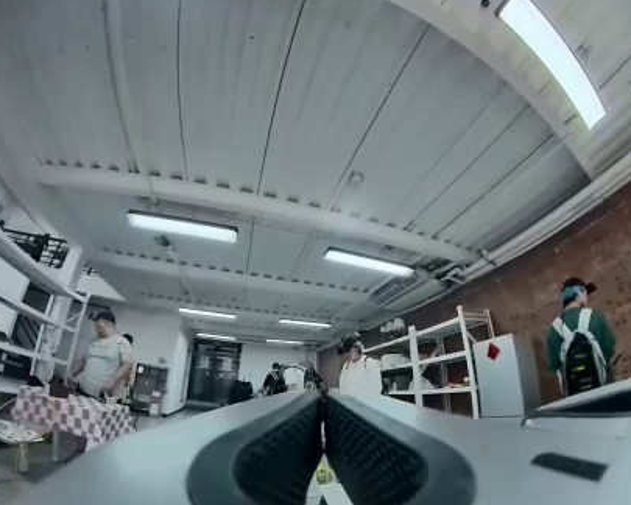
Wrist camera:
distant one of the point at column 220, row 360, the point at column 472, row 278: the point at column 220, row 360
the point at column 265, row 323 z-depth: 5.32 m
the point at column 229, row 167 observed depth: 2.09 m
